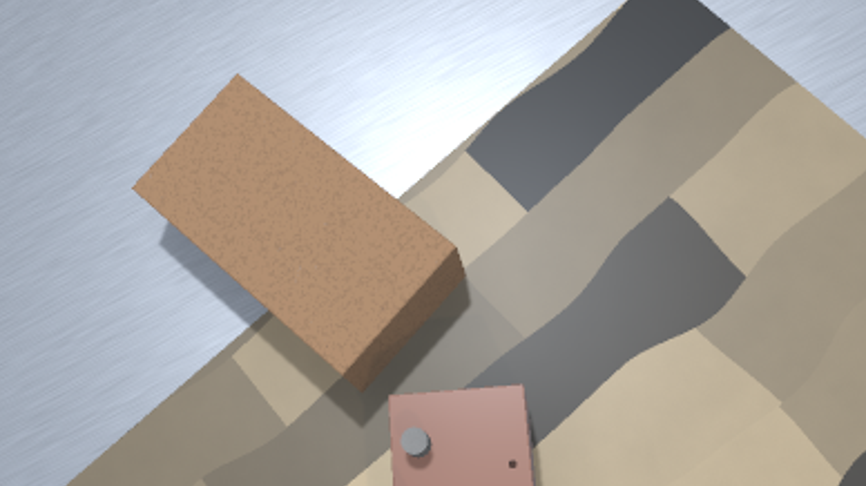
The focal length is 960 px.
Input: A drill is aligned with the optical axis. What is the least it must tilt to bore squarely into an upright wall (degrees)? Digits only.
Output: 70
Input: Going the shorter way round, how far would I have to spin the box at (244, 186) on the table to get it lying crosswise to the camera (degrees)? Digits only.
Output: 41
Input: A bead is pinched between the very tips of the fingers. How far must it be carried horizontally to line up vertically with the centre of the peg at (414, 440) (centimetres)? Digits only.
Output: 8
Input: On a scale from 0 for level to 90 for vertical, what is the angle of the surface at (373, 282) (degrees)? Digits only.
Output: 0
